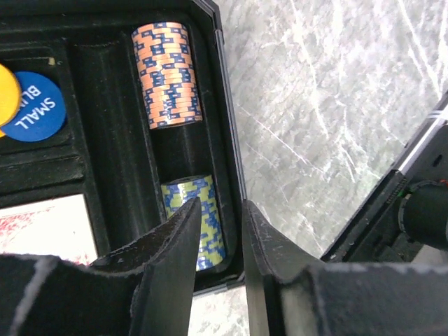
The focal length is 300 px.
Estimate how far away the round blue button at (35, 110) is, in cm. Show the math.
Actual size ≈ 4.7 cm
Opposite edges: (27, 141), (45, 77)
Apparent size = √((45 − 27)² + (141 − 77)²) = 66 px
Depth = focal length × actual size ÷ apparent size = 300 × 4.7 ÷ 66 = 21.4 cm
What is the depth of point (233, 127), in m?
0.217
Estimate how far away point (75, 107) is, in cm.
21.2
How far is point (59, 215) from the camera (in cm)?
21.4
